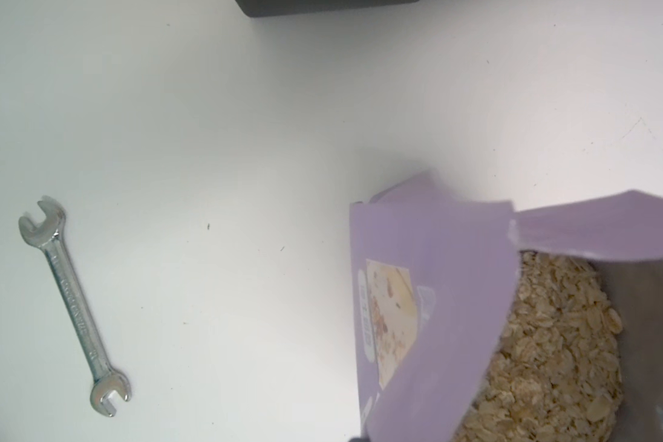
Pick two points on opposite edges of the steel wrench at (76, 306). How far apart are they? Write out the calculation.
Actual size ≈ 12.5 cm
Edge pixels: (42, 223), (113, 394)
Apparent size = √((113 - 42)² + (394 - 223)²) = 185 px
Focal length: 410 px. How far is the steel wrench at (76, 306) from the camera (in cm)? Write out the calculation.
Depth = focal length × actual size / apparent size = 410 × 12.5 / 185 = 27.7 cm
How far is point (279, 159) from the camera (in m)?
0.295
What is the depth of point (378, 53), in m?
0.298
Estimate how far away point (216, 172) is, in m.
0.295
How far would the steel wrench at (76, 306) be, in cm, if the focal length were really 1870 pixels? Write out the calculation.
Depth = focal length × actual size / apparent size = 1870 × 12.5 / 185 = 126.4 cm
